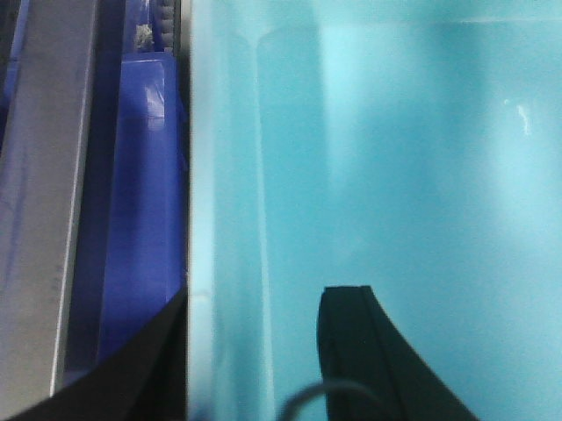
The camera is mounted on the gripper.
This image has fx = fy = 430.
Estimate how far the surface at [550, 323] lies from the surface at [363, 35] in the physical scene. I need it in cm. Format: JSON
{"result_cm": 14.8}
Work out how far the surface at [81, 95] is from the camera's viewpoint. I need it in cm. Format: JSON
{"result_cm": 22.0}
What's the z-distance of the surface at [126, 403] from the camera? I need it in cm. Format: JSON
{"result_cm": 7.0}
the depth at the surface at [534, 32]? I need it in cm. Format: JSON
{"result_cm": 19.8}
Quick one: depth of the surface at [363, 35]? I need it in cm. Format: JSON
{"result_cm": 20.3}
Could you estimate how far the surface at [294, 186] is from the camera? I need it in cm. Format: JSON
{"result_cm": 20.2}
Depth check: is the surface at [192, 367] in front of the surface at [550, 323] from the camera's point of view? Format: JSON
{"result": true}
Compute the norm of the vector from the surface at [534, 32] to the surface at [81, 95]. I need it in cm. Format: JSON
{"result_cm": 21.7}
